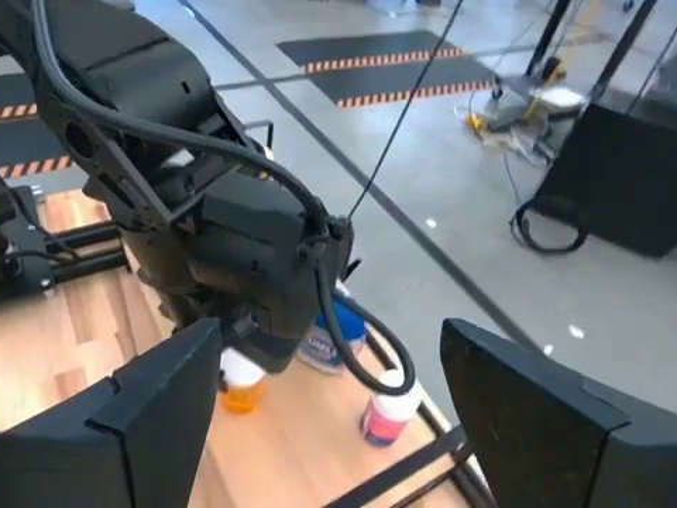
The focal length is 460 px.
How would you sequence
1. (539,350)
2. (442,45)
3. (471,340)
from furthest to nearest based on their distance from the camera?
1. (442,45)
2. (539,350)
3. (471,340)

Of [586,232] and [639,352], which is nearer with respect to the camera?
[639,352]

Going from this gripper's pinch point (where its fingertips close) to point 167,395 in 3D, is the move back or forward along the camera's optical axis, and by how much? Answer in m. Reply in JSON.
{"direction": "back", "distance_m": 0.040}

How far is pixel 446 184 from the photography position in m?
2.429

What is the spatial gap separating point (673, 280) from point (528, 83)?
1593 mm

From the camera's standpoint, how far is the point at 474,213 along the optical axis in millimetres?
2286

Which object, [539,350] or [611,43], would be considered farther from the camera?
[611,43]

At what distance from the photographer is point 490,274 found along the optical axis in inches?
78.70

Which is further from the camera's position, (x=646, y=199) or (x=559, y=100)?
(x=559, y=100)

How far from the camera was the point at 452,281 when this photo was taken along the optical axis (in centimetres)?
193.3

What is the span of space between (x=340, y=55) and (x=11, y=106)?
221.0 cm

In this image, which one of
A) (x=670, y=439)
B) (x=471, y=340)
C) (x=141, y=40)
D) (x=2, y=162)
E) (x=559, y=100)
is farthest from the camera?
(x=559, y=100)

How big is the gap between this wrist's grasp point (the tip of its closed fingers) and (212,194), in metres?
0.143

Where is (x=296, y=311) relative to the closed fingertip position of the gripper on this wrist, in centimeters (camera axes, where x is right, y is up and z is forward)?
(-2.0, -0.9, 11.7)

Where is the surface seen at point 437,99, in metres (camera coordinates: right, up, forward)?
(0.651, 1.026, 3.134)

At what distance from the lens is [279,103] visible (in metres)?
2.769

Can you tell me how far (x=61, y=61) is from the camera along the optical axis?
19.6 centimetres

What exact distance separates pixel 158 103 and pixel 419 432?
1.248 ft

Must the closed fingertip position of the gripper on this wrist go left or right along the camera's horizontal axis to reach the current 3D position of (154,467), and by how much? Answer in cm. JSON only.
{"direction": "left", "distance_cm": 2.7}

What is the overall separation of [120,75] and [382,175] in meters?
2.236

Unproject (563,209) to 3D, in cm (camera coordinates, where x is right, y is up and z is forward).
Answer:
(99.6, 19.8, 215.7)

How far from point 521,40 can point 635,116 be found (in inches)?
106.27

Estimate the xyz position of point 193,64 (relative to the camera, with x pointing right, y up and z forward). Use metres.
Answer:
(-0.076, 0.100, 0.235)

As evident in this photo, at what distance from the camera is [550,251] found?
2.130 m

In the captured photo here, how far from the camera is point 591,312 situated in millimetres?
1934

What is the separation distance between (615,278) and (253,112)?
2.011 metres

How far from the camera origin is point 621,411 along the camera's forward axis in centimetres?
6.7
